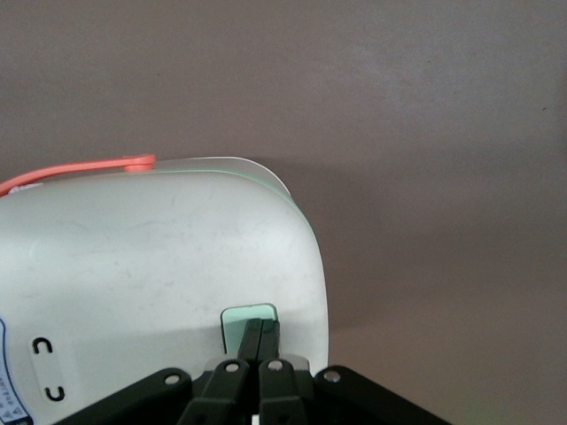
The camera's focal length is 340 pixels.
[request] Which is further into the scene, the pale green button at x=234, y=324 or the spot at pixel x=511, y=101?
[reply] spot at pixel x=511, y=101
[request] What's the depth to the spot at pixel x=29, y=290, in inches? Leave out the unit.
[reply] 5.8
[request] How far is the spot at pixel x=221, y=49 to the pale green button at x=234, y=324, in inches? Leave out the unit.
[reply] 9.4
[request] In three-dimensional space, how far apart are the spot at pixel x=511, y=101 and the spot at pixel x=216, y=89, in inches? Leave out the unit.
[reply] 10.9
[request] Depth to the spot at pixel x=221, y=49, please. I need it in inches. Leave out the unit.
[reply] 11.6
[request] Please report the distance between the lens and the spot at pixel x=346, y=158. I need it in inches. Leave out the unit.
[reply] 12.7
[request] What is the Euclidean distance between the spot at pixel x=29, y=290 and the spot at pixel x=346, y=158, in inches? Leave out the unit.
[reply] 10.2
[request] For this image, determine the depth of the spot at pixel x=216, y=89. I need it in inches. Leave out the unit.
[reply] 11.9
